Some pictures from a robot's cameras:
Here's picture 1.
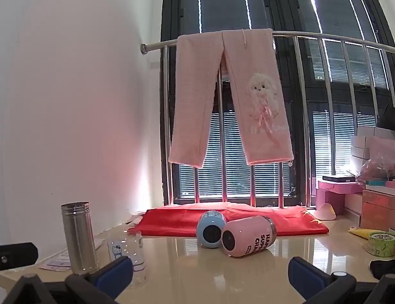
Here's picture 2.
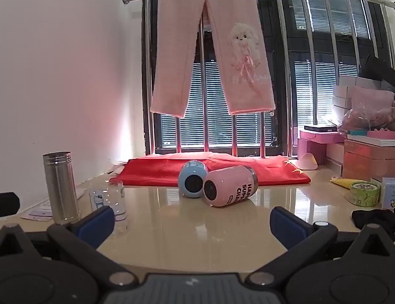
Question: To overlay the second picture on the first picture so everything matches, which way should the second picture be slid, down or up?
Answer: down

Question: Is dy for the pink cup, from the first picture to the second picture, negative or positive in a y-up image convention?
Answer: positive

